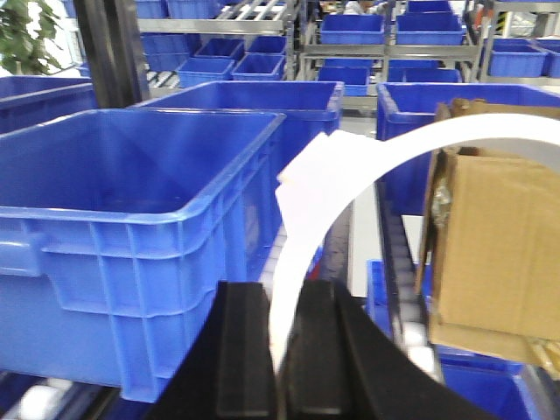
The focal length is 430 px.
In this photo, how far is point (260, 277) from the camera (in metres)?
0.55

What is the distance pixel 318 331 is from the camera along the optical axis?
0.317 ft

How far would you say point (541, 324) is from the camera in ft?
1.27

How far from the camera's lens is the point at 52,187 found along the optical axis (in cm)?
60.7

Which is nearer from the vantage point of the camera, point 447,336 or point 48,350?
point 48,350

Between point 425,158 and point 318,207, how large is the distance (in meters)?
0.61

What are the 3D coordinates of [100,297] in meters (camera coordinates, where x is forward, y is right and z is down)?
(0.323, -0.129, 0.073)

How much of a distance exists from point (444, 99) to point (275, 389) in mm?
1072

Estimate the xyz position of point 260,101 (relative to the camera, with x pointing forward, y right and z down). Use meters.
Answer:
(1.125, -0.042, -0.248)

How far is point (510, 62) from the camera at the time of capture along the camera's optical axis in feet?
9.49

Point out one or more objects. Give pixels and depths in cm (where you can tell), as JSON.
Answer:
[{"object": "empty blue bin", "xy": [132, 214]}, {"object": "cardboard box", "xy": [494, 246], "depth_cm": 37.9}]

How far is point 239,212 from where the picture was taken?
0.42 m

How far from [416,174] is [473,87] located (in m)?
0.47

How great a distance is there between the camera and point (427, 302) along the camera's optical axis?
0.48 metres

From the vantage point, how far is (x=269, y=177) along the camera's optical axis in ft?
1.93

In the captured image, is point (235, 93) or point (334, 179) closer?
point (334, 179)

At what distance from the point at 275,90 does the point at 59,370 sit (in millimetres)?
873

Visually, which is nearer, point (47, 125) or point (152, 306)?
point (152, 306)
